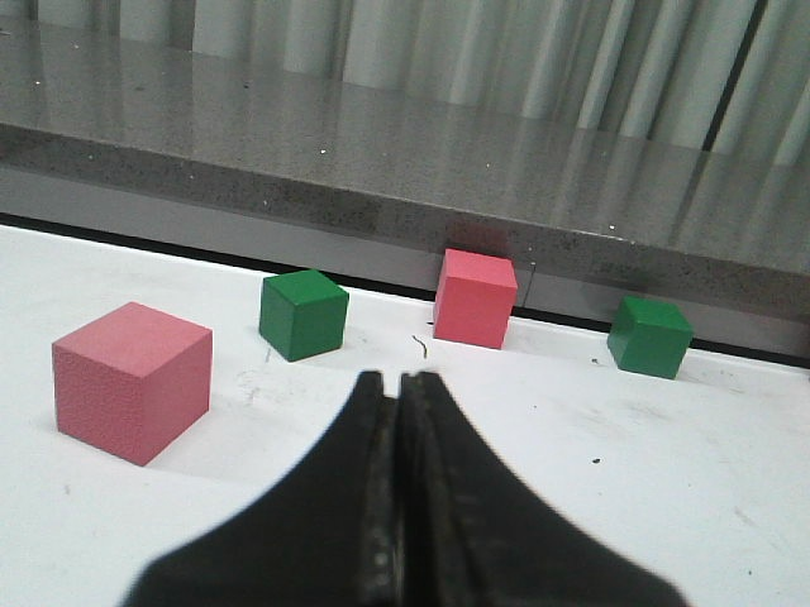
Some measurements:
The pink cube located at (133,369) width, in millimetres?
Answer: 93 mm
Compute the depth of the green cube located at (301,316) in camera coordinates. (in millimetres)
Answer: 448 mm
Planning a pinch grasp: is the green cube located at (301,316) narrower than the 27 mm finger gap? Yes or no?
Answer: no
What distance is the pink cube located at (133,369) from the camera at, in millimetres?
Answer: 324 mm
